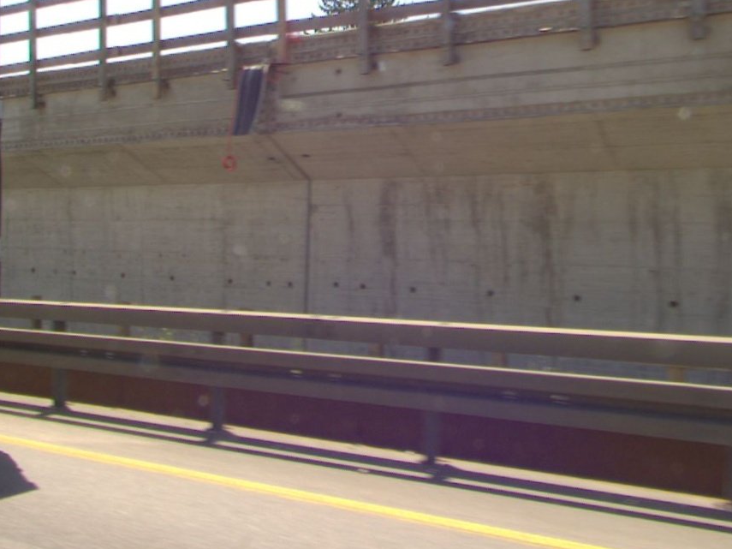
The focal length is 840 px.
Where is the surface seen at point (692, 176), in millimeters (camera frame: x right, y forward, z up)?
(3646, 9350, 1056)

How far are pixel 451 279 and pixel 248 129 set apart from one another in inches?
126

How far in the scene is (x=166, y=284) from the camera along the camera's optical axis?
13568mm

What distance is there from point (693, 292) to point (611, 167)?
1.63 meters

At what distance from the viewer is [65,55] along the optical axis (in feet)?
42.1

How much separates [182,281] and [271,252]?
186 cm

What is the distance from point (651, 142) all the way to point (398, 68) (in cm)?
302

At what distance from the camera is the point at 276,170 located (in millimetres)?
11984

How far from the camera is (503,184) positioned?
10.5 m

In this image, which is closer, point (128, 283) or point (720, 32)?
point (720, 32)

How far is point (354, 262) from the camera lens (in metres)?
11.7

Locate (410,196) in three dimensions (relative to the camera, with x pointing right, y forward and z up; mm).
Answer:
(586, 11176, 1008)

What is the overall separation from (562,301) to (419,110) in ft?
9.28

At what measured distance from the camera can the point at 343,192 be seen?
11704 mm

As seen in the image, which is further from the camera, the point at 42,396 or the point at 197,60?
the point at 197,60

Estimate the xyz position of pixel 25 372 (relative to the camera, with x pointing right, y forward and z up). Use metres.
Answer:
(-3.79, 9.38, -1.04)

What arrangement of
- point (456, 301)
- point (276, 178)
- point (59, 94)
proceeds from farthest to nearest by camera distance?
1. point (59, 94)
2. point (276, 178)
3. point (456, 301)

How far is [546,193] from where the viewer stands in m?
10.2

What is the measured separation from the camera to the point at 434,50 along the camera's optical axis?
9699 mm

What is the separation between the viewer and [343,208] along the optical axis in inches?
462

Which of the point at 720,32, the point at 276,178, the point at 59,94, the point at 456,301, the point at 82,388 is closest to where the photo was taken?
the point at 720,32

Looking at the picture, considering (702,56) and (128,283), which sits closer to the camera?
(702,56)

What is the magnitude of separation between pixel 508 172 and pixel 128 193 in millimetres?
6689
